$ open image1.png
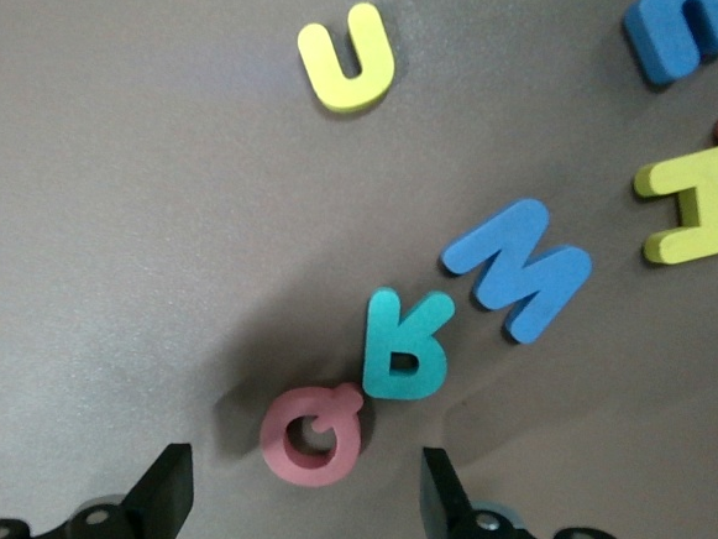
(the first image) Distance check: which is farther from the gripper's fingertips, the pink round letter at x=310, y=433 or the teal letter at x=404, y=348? The teal letter.
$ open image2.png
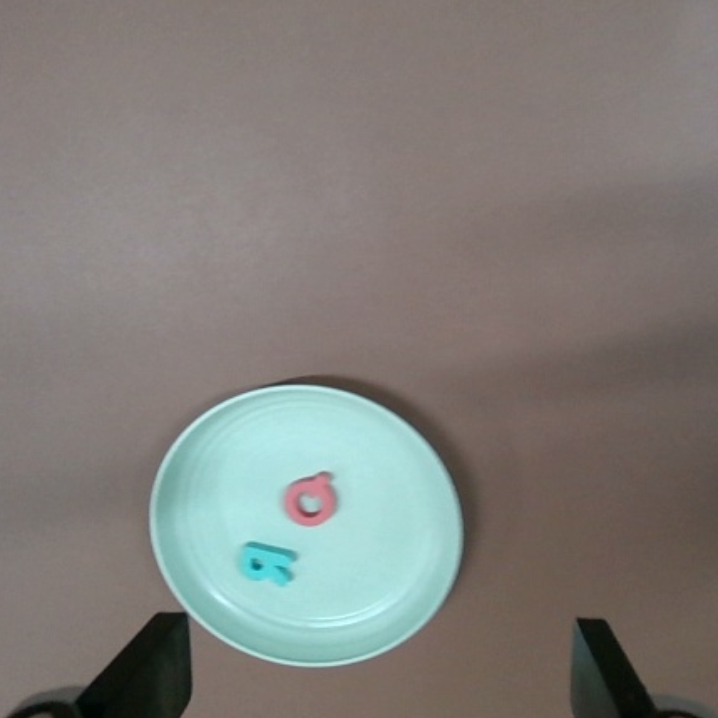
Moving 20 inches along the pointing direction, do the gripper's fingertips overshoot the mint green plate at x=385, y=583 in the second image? Yes.
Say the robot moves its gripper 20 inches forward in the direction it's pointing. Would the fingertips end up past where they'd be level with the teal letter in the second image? Yes.
